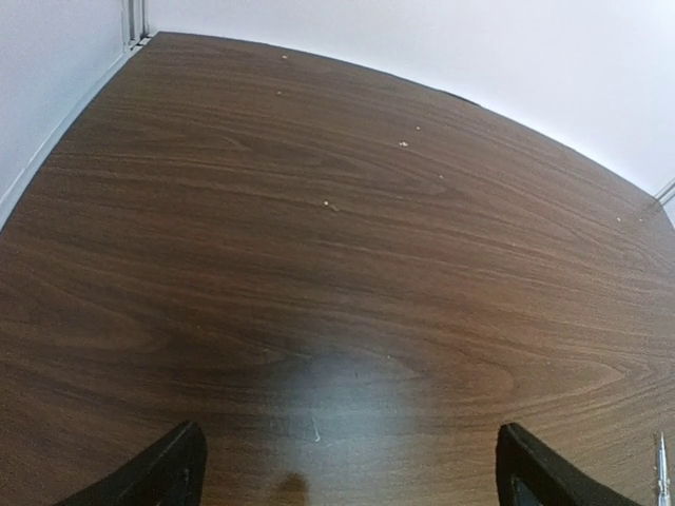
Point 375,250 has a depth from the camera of 290 millimetres.
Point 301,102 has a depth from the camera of 374 millimetres.
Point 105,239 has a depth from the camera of 225 millimetres.
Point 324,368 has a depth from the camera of 227 millimetres.
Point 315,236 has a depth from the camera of 280 millimetres.
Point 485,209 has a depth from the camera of 363 millimetres.
